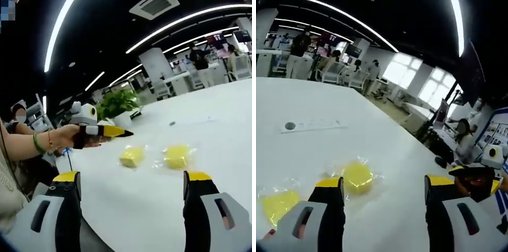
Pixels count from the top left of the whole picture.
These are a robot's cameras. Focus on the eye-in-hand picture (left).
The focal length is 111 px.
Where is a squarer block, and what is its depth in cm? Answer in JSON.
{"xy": [131, 156], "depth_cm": 43.0}
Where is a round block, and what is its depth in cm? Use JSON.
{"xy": [177, 156], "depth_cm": 30.7}
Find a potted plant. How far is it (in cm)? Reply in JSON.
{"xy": [117, 102], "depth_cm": 84.1}
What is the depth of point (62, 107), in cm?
506.5
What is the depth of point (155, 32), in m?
2.92
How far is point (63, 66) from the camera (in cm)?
280.9
